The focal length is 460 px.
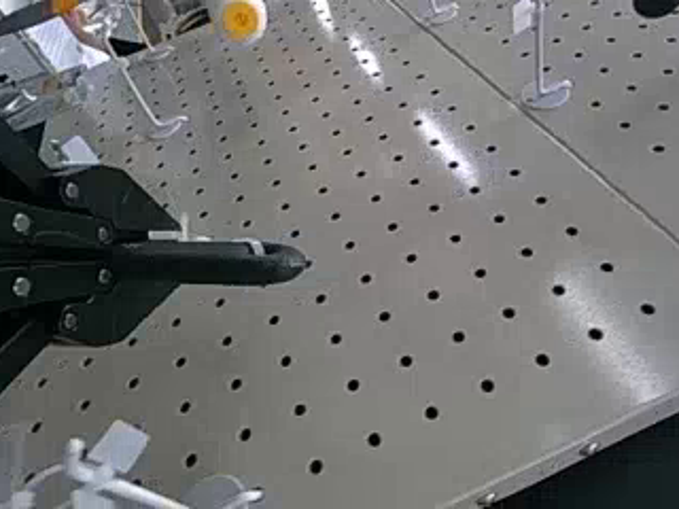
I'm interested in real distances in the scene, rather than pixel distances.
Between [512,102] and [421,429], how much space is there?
0.814ft

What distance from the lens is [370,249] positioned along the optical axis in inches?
11.16

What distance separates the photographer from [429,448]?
0.669 feet

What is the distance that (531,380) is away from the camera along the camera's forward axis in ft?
0.69

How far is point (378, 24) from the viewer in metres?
0.47

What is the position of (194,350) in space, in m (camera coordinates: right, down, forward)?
(-0.084, 0.056, 0.272)

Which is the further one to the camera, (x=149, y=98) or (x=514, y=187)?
(x=149, y=98)

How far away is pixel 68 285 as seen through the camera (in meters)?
0.11

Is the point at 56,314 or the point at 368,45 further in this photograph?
the point at 368,45

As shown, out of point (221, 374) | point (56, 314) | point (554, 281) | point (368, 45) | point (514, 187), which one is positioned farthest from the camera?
point (368, 45)

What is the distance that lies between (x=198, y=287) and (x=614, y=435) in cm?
24.4

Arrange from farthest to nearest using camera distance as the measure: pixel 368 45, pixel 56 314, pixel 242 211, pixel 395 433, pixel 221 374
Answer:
pixel 368 45 > pixel 242 211 > pixel 221 374 > pixel 395 433 > pixel 56 314

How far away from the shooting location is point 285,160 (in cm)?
36.3

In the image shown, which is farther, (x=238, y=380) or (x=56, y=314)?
(x=238, y=380)

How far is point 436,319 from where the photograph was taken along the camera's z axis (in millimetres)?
242

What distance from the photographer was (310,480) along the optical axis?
8.25 inches

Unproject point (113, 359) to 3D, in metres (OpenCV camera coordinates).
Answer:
(-0.136, 0.064, 0.286)

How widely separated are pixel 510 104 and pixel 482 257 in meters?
0.14

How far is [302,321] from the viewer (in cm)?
26.4

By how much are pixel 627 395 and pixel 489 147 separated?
0.18 meters

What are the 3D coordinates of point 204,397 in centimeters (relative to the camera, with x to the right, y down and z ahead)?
(-7.2, 7.7, 25.1)

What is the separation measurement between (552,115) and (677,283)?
5.90 inches

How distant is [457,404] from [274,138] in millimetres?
263
